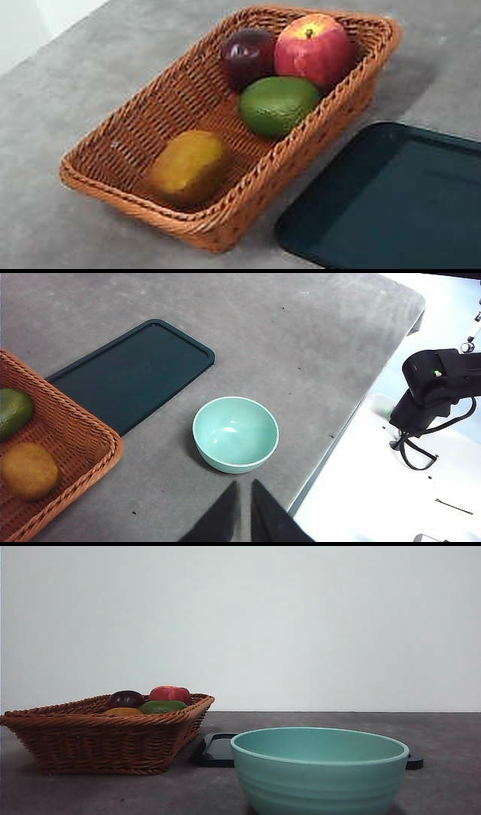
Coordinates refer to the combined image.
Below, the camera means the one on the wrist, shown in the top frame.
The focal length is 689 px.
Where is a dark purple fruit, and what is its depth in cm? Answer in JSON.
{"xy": [250, 57], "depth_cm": 63.9}
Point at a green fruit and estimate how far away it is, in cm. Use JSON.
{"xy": [279, 104], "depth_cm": 58.5}
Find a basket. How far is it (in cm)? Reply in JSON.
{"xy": [138, 152], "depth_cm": 64.9}
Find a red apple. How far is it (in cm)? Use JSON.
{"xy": [314, 48], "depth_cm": 59.9}
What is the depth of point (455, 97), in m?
0.613
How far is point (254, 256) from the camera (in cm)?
54.4
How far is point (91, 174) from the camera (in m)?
0.622
